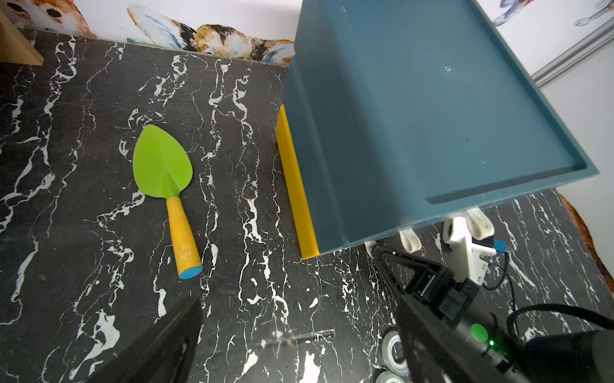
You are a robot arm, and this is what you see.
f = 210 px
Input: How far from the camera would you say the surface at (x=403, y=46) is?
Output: 16.6 centimeters
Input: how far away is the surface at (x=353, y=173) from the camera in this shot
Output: 15.3 centimeters
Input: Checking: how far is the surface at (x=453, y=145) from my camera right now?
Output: 14.1 centimeters
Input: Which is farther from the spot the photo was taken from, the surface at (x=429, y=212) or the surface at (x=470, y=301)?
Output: the surface at (x=470, y=301)
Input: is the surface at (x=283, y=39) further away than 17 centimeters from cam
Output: yes
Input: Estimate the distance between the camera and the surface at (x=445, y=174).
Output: 13.0 centimeters
